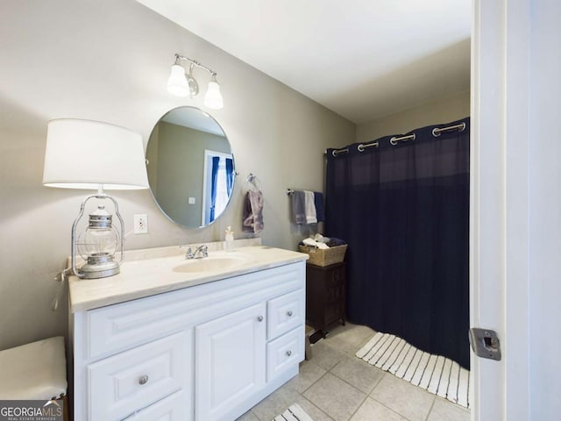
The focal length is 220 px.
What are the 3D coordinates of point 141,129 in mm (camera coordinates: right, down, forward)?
(-837, -489, 1335)

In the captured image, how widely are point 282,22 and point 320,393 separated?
7.77 ft

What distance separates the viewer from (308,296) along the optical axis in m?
2.07

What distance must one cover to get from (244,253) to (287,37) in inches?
61.0

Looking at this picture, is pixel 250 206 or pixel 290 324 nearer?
pixel 290 324

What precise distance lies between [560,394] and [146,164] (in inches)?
66.7

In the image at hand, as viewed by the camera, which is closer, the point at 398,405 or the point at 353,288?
the point at 398,405

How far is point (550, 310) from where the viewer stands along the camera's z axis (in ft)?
1.16

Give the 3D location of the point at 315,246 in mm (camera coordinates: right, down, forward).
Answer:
(324, 341, 2074)

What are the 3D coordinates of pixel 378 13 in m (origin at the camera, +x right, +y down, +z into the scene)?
(0.60, -1.22, 1.37)

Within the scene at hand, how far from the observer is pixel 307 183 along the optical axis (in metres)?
2.37

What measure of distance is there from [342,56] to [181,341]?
215cm

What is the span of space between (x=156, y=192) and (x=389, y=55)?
6.53ft

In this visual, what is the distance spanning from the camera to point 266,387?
52.1 inches

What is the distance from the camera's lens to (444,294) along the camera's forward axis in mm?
1733

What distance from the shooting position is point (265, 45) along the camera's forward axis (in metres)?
1.63

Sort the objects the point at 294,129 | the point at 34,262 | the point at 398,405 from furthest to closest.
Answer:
the point at 294,129 > the point at 398,405 > the point at 34,262

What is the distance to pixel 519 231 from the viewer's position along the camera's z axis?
14.4 inches

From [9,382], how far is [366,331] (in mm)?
2285

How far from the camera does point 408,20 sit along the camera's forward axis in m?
1.42

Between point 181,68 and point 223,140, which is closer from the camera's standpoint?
point 181,68

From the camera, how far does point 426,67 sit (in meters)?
1.86

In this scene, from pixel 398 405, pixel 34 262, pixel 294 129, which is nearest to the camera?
pixel 34 262
